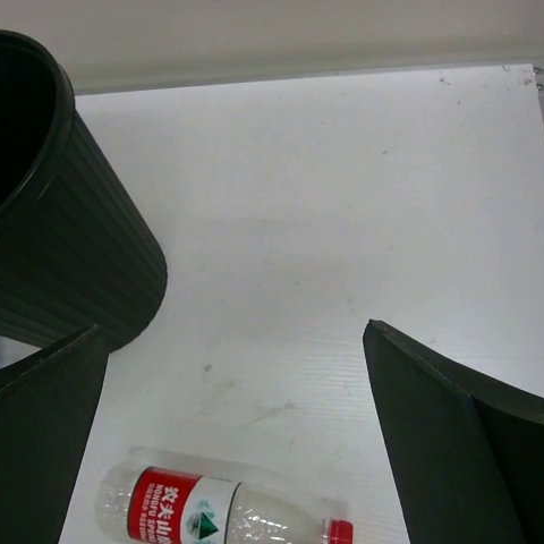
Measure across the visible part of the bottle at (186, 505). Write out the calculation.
Physical size ≈ 19.3 cm
Opposite edges: (96, 502), (307, 511)
Size in the image = √((307 − 96)² + (511 − 502)²) = 211 px
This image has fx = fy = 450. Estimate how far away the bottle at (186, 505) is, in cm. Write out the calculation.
Distance = focal length × physical size ÷ size in the image = 450 × 19.3 ÷ 211 = 41.2 cm
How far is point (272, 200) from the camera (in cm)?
56.3
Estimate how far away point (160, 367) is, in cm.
49.8
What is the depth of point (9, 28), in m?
0.66
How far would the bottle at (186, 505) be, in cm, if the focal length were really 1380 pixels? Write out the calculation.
Distance = focal length × physical size ÷ size in the image = 1380 × 19.3 ÷ 211 = 126.2 cm
